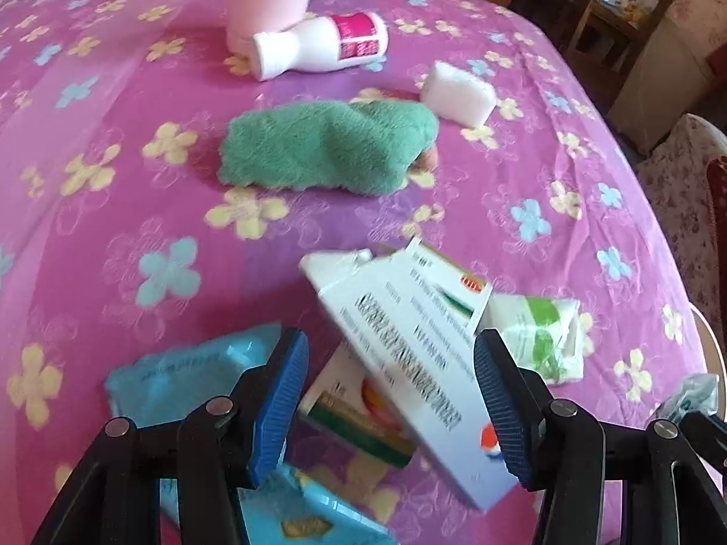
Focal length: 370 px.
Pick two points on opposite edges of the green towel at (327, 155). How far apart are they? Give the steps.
True span ≈ 5.1 cm
Edge pixels: (326, 188), (330, 100)
Span in the image = √((330 − 326)² + (188 − 100)²) = 88 px
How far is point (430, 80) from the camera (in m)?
0.269
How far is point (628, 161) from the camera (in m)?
1.360
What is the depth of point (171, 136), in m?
0.205
